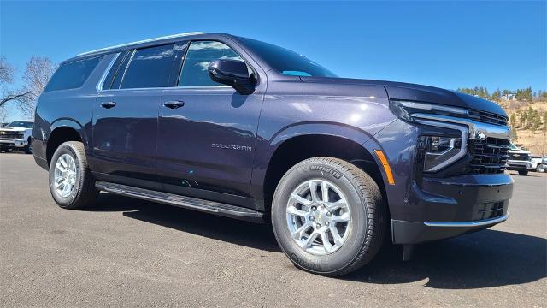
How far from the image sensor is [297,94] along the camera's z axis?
342 centimetres

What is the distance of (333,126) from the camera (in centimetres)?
315

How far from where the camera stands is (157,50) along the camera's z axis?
466cm

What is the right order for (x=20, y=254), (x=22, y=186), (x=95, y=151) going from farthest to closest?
1. (x=22, y=186)
2. (x=95, y=151)
3. (x=20, y=254)

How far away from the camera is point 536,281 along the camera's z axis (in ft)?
10.5

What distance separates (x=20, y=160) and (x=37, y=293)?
14.9m

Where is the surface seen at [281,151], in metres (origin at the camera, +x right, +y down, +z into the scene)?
(0.07, -0.02, 3.51)

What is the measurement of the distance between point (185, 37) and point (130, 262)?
2.33 metres

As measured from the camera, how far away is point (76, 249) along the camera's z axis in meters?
3.54

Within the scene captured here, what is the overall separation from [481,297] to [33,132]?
561cm

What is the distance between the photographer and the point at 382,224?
2988 millimetres

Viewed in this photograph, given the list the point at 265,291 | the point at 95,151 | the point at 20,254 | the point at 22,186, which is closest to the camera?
the point at 265,291

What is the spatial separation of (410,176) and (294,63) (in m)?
1.86

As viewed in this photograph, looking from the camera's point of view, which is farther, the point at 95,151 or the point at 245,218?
the point at 95,151

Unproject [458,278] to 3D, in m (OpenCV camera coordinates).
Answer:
(1.36, 0.91, 3.20)

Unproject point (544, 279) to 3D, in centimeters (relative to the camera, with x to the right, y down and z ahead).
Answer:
(204, 94, 327)

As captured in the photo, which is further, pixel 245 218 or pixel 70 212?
pixel 70 212

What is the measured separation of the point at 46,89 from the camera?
19.7 ft

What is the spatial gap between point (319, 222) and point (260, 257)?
66 centimetres

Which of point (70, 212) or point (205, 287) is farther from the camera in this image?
point (70, 212)

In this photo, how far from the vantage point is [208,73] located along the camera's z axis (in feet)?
13.1

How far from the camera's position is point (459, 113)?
297cm

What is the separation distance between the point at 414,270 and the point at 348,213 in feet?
2.65
